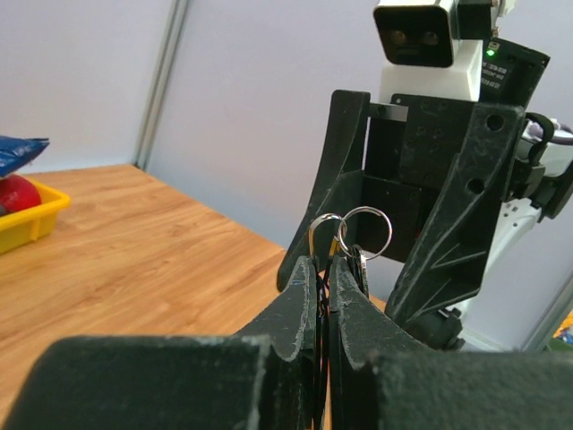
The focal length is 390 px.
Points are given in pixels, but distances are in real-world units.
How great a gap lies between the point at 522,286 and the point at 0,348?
843 millimetres

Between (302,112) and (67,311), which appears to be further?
(302,112)

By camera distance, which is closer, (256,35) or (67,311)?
(67,311)

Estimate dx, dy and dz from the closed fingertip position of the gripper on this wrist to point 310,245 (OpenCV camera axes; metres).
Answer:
(-0.002, -0.004, 0.047)

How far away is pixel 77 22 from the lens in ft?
2.442

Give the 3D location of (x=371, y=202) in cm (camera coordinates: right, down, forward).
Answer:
(5.2, -0.8, 23.4)

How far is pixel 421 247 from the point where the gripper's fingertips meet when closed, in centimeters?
5.3

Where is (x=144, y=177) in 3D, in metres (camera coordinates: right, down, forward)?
(-0.330, -0.087, 0.946)

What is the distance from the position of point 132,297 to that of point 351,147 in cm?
44.4

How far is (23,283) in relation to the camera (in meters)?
0.510

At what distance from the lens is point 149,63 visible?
93.1 cm

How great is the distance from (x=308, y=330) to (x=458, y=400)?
2.07 inches

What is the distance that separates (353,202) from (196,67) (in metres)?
0.832

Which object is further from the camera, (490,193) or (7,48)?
(7,48)

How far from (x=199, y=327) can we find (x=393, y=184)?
40.6cm

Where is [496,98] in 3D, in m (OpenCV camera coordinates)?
(0.139, -0.078, 0.243)

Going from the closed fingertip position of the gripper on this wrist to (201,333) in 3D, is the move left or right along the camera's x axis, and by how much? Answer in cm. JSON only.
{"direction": "left", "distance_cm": 12.8}

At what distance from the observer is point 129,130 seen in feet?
3.193

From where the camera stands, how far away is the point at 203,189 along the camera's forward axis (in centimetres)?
99.6

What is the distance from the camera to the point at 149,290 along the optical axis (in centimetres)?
58.1

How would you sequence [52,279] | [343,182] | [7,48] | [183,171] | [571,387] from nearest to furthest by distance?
[571,387] < [343,182] < [52,279] < [7,48] < [183,171]

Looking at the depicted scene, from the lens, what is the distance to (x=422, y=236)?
0.577 ft

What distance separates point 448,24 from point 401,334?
0.170 metres

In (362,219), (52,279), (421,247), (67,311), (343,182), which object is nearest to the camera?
(421,247)

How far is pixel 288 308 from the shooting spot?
0.093 meters

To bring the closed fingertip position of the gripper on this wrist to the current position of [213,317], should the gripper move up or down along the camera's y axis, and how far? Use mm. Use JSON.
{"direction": "down", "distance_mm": 130}

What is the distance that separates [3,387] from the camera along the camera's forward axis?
38.2 centimetres
